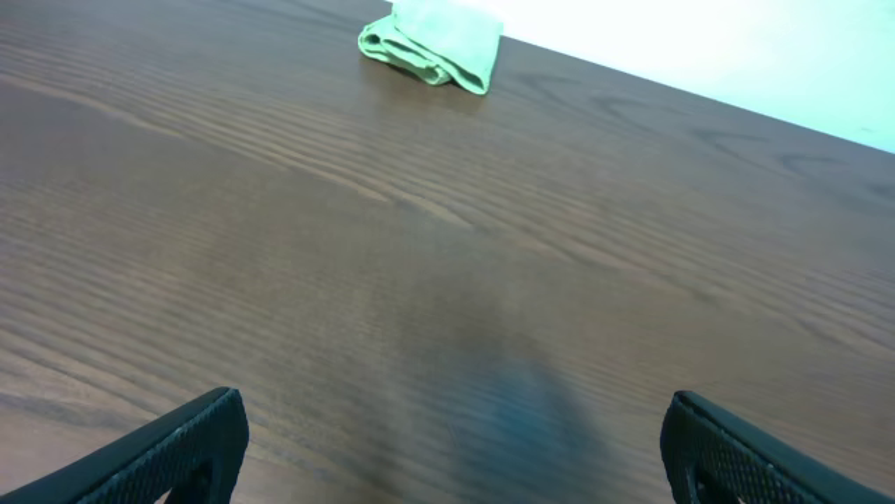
Q: Find the gripper-frame vertical offset from the pointing axis to the light green cloth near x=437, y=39. Round it. Reply in plain English.
A: Go 6 centimeters up.
Q: How far in the gripper's pointing direction does the light green cloth lie beyond the fingertips? Round it. Reply in plain English.
A: Around 41 centimeters to go.
Q: The light green cloth - right of the hand or not? (Y/N)
A: N
